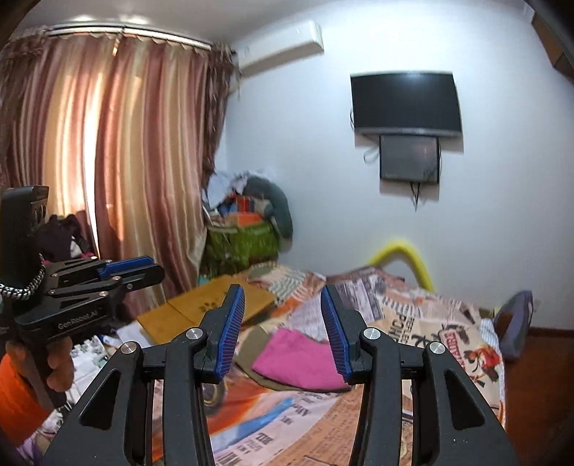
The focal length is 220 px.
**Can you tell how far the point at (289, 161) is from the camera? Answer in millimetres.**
Approximately 1813 mm

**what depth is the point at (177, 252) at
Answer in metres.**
Approximately 1.623 m

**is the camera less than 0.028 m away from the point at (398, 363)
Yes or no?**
No

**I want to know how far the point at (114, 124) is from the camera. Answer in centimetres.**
Approximately 114.6 cm

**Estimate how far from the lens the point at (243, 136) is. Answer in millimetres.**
Approximately 2040 mm

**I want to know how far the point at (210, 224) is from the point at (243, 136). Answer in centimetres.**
Approximately 93.7 cm

